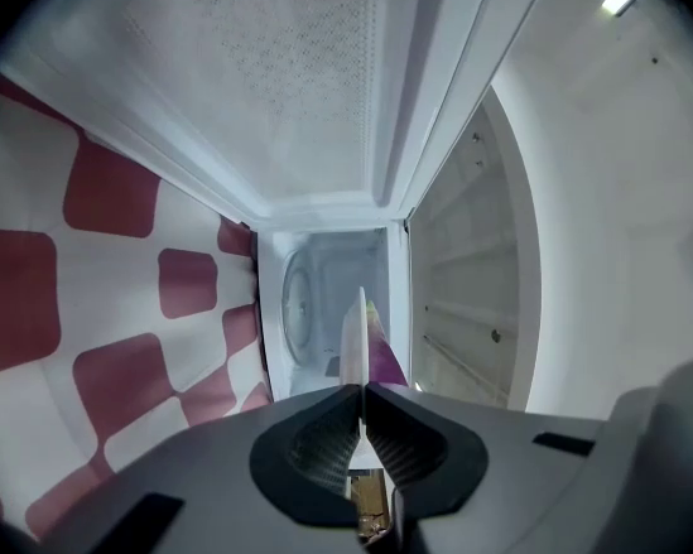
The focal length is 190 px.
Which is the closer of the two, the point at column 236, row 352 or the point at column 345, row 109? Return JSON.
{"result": "point at column 345, row 109"}

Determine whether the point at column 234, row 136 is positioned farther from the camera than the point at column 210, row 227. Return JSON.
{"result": false}

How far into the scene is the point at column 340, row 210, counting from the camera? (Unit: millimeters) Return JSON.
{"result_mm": 238}

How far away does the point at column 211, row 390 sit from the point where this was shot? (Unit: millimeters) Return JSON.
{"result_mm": 172}

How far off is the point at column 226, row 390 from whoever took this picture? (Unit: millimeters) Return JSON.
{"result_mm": 197}

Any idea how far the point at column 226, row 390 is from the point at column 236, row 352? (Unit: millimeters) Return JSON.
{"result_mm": 53}

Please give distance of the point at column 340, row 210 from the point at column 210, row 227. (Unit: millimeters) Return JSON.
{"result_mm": 162}

